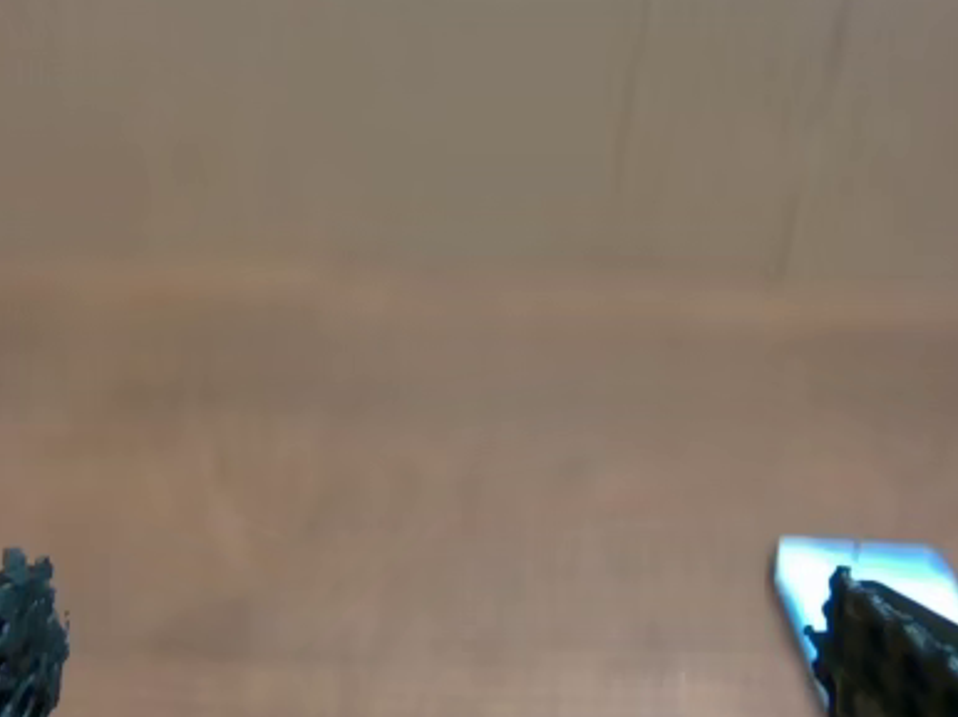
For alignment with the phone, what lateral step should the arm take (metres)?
right 0.201 m
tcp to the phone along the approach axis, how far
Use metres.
~0.202 m
